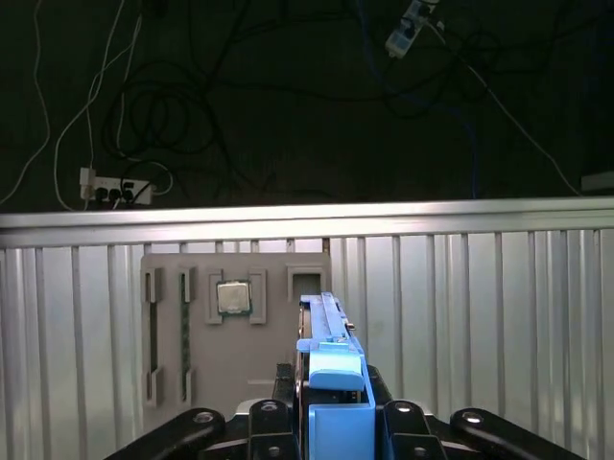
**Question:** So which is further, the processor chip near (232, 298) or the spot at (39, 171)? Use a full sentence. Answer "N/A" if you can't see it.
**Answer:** Between the spot at (39, 171) and the processor chip near (232, 298), the one that lies farther from the camera is the spot at (39, 171).

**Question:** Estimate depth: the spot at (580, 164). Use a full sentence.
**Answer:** The spot at (580, 164) has a depth from the camera of 1314 mm.

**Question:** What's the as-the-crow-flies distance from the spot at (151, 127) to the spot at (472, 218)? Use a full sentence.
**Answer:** The distance of the spot at (151, 127) from the spot at (472, 218) is about 1129 mm.

